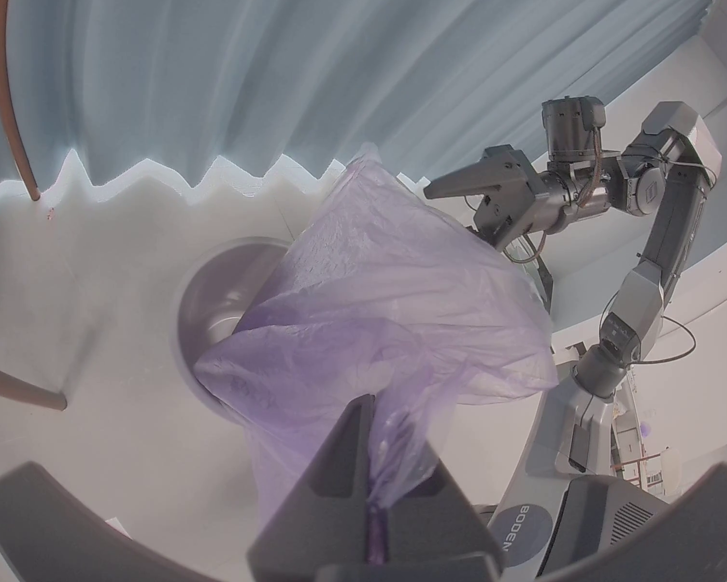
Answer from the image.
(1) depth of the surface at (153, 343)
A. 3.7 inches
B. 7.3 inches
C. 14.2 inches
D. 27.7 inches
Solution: C
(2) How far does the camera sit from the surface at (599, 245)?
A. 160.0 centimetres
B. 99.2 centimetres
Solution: A
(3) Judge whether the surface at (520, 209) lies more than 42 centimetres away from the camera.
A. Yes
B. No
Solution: B
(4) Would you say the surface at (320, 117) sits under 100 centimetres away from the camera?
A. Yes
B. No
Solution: A
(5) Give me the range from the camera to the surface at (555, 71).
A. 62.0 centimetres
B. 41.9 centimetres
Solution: A
